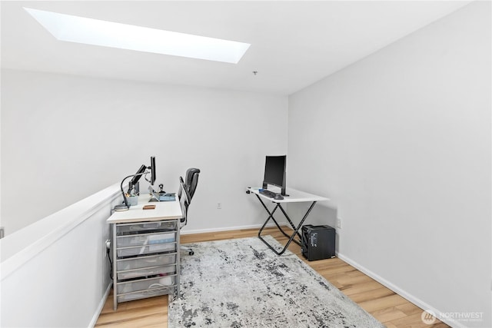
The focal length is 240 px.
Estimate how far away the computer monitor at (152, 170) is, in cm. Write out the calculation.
Edges: (152, 156), (153, 185)
Real size ≈ 34.8 cm
Size in pixels = sqrt((153 - 152)^2 + (185 - 156)^2) = 29 px
Distance from the camera = focal length * real size / size in pixels = 240 * 34.8 / 29 = 288.0 cm
